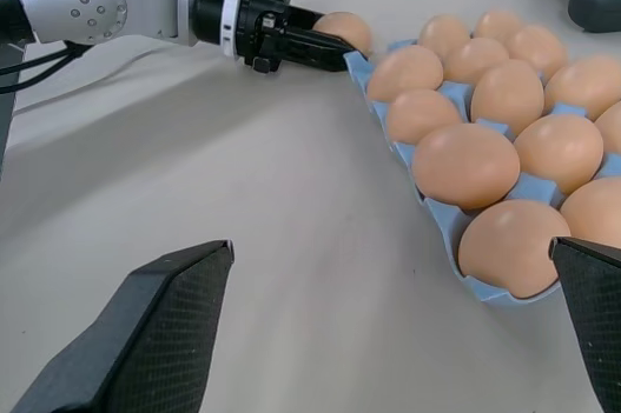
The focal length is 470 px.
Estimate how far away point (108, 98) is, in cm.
37.4
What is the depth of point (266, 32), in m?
0.34
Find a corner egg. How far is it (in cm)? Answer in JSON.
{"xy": [559, 147], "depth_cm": 21.5}
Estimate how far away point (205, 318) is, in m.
0.09
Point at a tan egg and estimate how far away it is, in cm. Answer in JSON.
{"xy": [503, 247], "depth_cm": 17.8}
